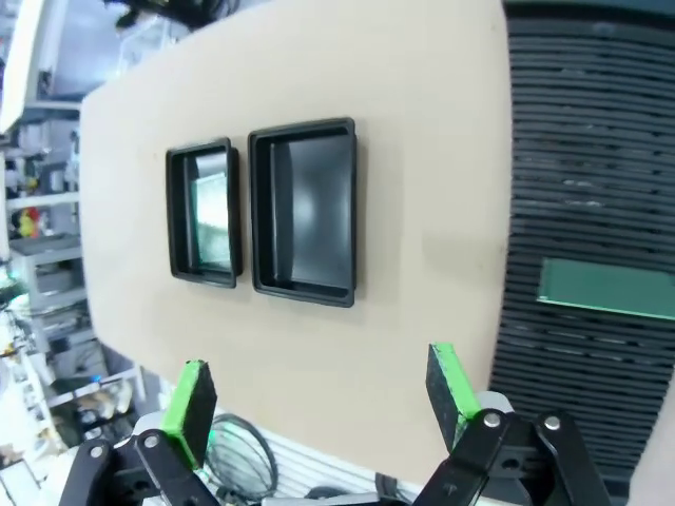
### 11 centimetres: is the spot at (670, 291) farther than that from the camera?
yes

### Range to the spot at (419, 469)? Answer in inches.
about 16.0 inches

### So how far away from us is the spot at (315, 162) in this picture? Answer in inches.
about 16.2 inches

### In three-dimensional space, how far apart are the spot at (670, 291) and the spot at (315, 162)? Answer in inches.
about 14.4 inches

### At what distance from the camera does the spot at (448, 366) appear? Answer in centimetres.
about 12.3 centimetres

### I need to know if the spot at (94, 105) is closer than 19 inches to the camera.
no

